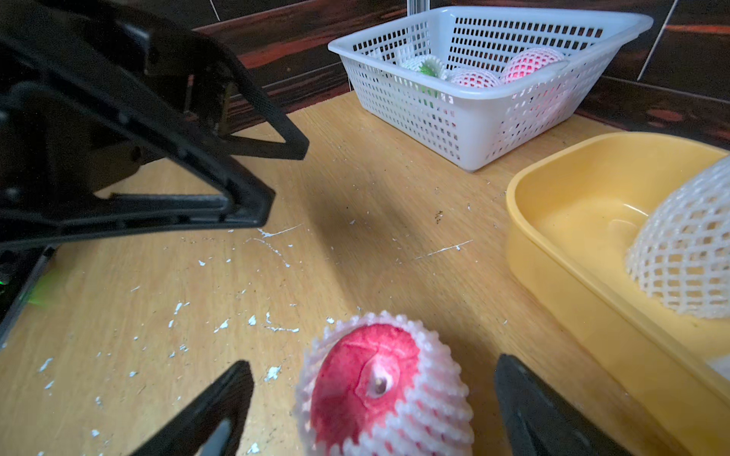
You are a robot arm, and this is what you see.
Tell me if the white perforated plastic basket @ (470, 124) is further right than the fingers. Yep
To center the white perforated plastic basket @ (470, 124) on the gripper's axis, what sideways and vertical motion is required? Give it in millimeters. Move the gripper 96 millimeters to the right and 59 millimeters up.
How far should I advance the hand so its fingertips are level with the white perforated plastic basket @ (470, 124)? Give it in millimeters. Close to 204 millimeters.
